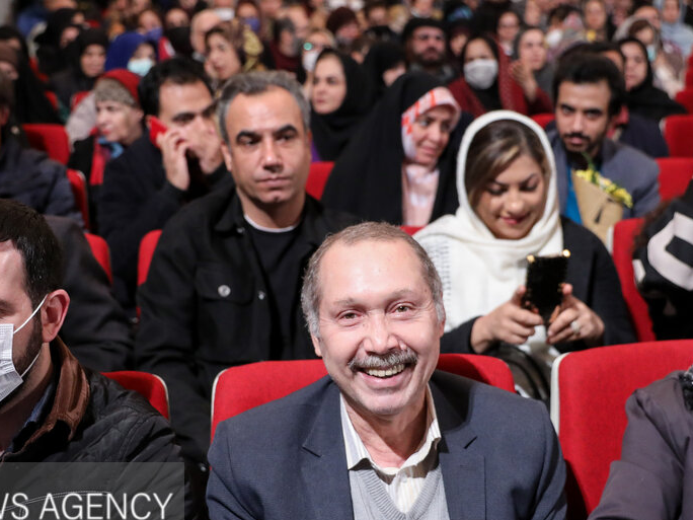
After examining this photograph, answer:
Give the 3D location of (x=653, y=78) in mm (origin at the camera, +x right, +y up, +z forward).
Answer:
(1895, 1117, 6255)

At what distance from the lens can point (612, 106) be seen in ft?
12.4

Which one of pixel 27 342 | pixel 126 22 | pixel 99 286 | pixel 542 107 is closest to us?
pixel 27 342

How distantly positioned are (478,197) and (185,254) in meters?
0.77

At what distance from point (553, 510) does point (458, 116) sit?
2.24 meters

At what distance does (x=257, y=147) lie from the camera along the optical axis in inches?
101

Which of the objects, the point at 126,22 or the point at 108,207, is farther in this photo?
the point at 126,22

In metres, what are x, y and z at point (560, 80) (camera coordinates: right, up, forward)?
(0.80, 0.67, 3.78)

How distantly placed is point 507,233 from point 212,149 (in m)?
1.41

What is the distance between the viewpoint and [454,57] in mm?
6534

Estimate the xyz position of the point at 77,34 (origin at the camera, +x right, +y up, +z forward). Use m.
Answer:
(-1.98, 1.66, 7.62)

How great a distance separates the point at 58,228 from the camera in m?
2.61

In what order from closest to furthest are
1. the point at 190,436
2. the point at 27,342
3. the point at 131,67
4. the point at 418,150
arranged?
the point at 27,342 < the point at 190,436 < the point at 418,150 < the point at 131,67

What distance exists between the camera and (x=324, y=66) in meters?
4.90

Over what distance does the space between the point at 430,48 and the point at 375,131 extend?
8.48 feet

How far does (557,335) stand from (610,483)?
544mm

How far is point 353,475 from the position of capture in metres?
1.66

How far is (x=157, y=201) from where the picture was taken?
342cm

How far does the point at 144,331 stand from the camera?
248 centimetres

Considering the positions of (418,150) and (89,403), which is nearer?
(89,403)

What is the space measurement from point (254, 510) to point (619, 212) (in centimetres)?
235

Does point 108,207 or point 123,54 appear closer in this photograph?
point 108,207

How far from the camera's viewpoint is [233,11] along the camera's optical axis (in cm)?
882
